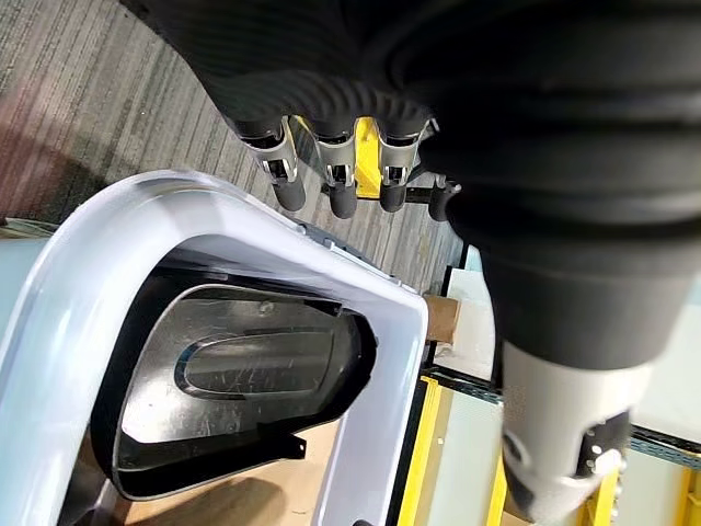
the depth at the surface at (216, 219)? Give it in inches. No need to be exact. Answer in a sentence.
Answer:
Looking through the camera, the surface at (216, 219) is about 6 in away.
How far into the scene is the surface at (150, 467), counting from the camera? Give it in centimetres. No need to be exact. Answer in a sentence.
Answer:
The distance from the camera to the surface at (150, 467) is 22 cm.
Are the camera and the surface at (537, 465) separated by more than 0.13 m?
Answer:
no
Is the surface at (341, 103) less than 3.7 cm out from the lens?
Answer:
no
